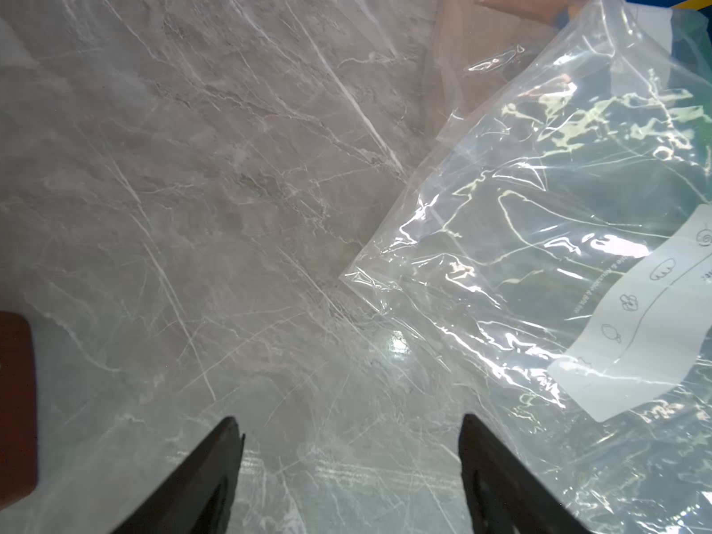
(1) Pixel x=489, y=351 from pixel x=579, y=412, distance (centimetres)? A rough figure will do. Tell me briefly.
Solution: The vector from pixel x=489, y=351 to pixel x=579, y=412 has a length of 8 centimeters.
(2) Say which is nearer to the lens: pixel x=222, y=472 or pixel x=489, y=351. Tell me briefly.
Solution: Comparing pixel x=222, y=472 with pixel x=489, y=351, the nearer to the camera is pixel x=222, y=472.
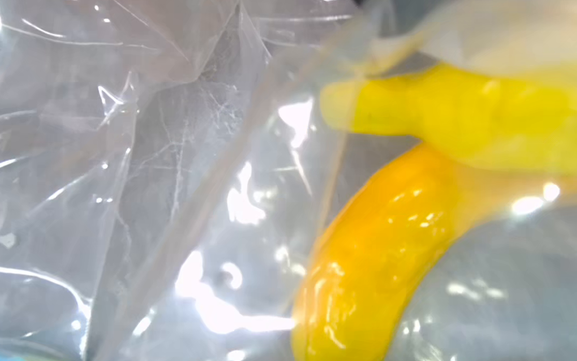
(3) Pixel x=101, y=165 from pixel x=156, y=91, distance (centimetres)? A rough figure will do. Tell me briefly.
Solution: The vector from pixel x=101, y=165 to pixel x=156, y=91 has a length of 4 centimeters.
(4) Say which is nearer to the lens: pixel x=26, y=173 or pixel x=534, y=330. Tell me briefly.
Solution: Comparing pixel x=26, y=173 with pixel x=534, y=330, the nearer to the camera is pixel x=534, y=330.
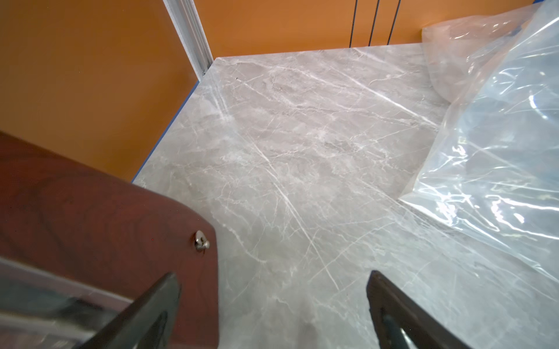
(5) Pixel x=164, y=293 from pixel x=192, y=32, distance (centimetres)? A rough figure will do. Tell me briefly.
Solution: The vector from pixel x=164, y=293 to pixel x=192, y=32 has a length of 49 centimeters.
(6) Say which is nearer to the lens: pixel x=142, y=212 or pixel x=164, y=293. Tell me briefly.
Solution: Comparing pixel x=142, y=212 with pixel x=164, y=293, the nearer to the camera is pixel x=164, y=293.
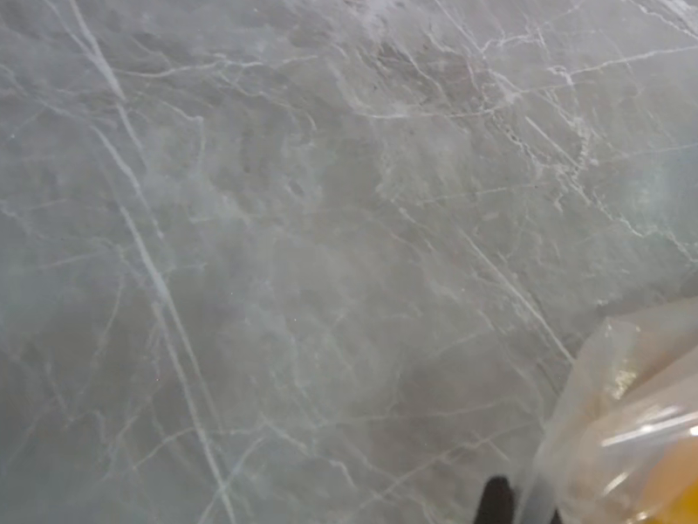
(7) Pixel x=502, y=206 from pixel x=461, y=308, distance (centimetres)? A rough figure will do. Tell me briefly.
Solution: The vector from pixel x=502, y=206 to pixel x=461, y=308 has a length of 3 centimeters.
